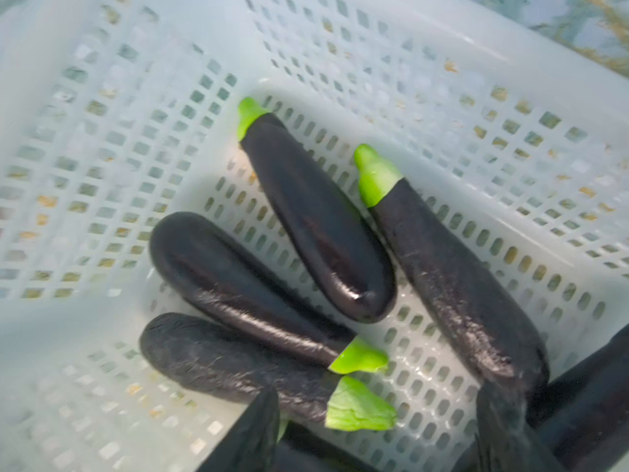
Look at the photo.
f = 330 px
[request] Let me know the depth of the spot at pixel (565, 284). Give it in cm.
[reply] Roughly 17.7 centimeters
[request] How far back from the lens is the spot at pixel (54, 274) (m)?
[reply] Roughly 0.213 meters
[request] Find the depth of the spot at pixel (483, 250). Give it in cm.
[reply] Roughly 19.1 centimeters
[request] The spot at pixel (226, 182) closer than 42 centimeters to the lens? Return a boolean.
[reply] True
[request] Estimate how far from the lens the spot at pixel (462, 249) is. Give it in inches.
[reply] Roughly 6.5 inches
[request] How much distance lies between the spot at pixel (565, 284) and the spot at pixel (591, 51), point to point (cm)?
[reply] Roughly 14.1 centimeters
